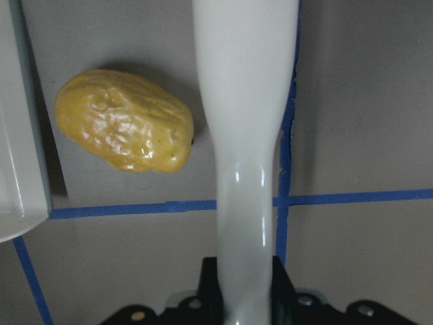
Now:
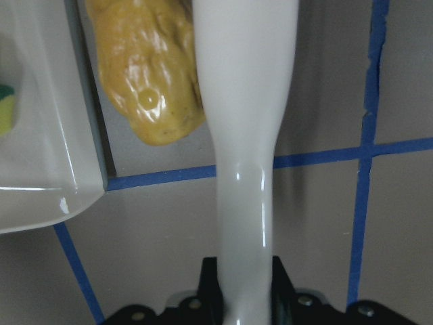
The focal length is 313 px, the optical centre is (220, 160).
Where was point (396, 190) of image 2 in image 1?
[309, 234]
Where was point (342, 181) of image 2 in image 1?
hidden
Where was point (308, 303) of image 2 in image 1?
on the gripper
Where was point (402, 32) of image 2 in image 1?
[308, 112]
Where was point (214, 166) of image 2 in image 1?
[155, 204]
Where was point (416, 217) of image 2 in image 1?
[327, 257]
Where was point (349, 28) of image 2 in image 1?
hidden
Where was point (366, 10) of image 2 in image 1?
hidden
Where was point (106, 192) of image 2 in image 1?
[62, 219]
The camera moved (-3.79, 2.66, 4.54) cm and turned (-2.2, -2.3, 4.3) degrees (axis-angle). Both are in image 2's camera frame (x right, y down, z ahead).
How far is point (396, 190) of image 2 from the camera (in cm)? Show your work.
Match in image 1: (309, 234)
Lens distortion: small
Without the rotation = (309, 234) rotated by (2.2, 2.3, -4.3) degrees = (327, 215)
Parallax in x = 327 − 396 = -69 px
Pixels from centre = 327 − 220 = 107 px
Depth = (focal length × move right − pixels from centre × move ahead) / parallax = (313 × (-3.79) − 107 × 4.54) / (-69) = (-1186.27 − 485.78) / (-69) = -1672.05 / (-69) = 24.2 cm
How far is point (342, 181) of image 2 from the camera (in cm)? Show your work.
Match in image 1: hidden, so can't triangulate
Estimated depth ≈ 23.5 cm
